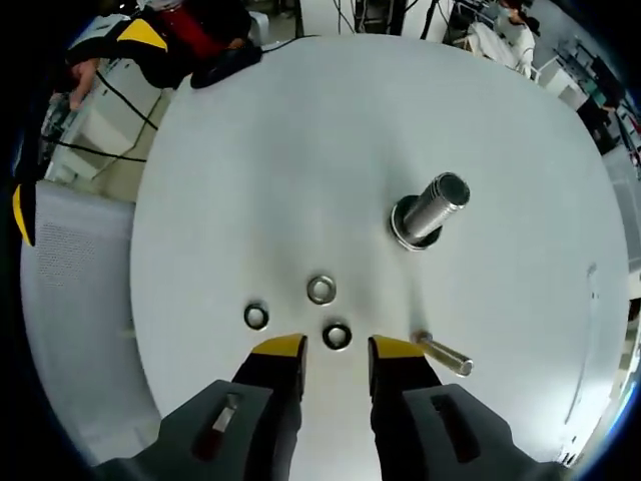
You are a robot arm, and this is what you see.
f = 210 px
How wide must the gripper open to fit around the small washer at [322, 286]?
19mm
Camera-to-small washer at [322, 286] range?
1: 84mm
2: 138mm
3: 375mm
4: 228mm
2
